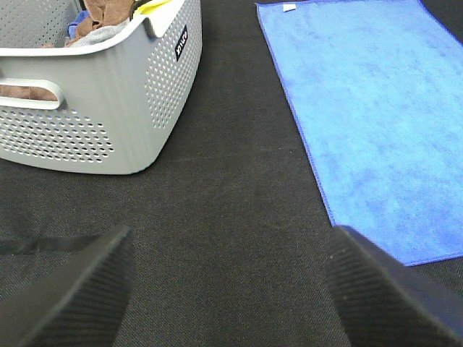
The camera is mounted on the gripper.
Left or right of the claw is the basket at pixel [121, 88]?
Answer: From what I can see, left.
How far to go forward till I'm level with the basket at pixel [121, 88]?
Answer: Roughly 248 millimetres.
